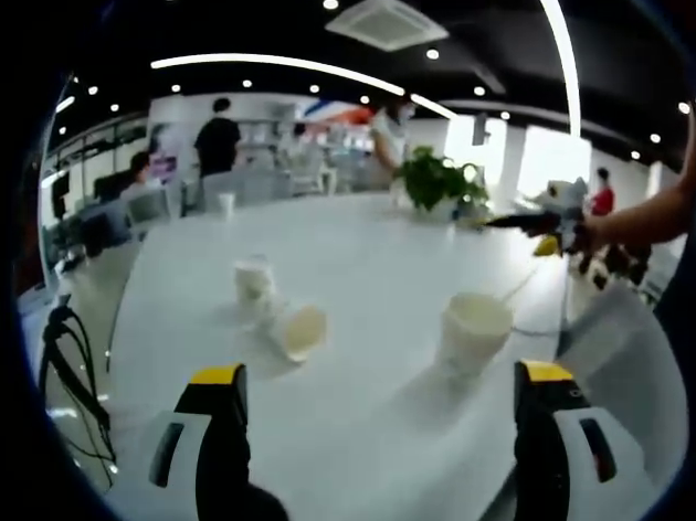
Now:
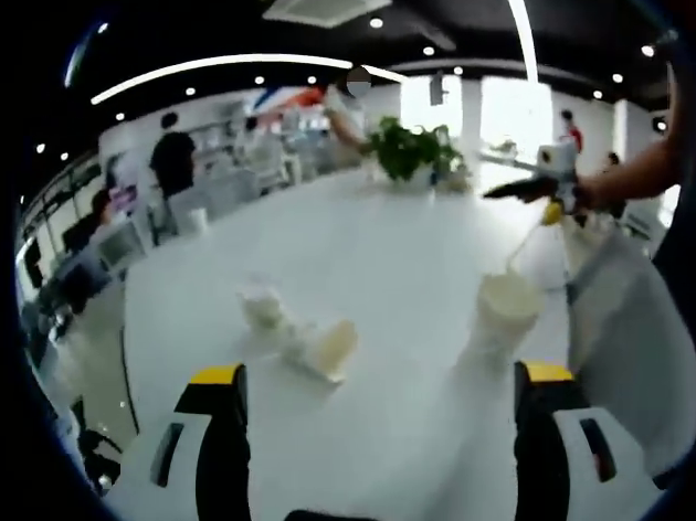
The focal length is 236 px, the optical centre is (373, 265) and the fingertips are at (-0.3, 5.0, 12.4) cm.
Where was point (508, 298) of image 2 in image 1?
[479, 319]
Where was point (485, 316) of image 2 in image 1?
[451, 334]
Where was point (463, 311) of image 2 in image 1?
[434, 329]
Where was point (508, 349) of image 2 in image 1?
[473, 373]
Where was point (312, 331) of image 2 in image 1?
[284, 309]
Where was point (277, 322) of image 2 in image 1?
[259, 296]
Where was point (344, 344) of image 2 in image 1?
[311, 329]
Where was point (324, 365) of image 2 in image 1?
[288, 344]
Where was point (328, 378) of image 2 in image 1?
[289, 356]
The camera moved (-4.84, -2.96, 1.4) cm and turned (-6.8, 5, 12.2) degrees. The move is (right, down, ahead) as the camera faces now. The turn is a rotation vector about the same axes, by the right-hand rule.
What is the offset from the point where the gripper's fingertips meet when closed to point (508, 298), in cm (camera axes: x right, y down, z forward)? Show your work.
In image 1: (479, 319)
Lens distortion: too large to triangulate
Estimated depth ≈ 22.9 cm
Right of the camera ≈ 15.0 cm
Down from the camera ≈ 3.6 cm
From the fingertips = (right, down, depth) - fingertips = (15.0, 3.6, 22.9) - (-0.3, 5.0, 12.4) = (15.3, -1.4, 10.5) cm
Between the fingers? no
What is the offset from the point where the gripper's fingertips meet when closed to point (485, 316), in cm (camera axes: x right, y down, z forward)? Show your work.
In image 1: (451, 334)
Lens distortion: too large to triangulate
Estimated depth ≈ 21.2 cm
Right of the camera ≈ 11.1 cm
Down from the camera ≈ 5.0 cm
From the fingertips = (right, down, depth) - fingertips = (11.1, 5.0, 21.2) - (-0.3, 5.0, 12.4) = (11.4, 0.0, 8.8) cm
Between the fingers? no
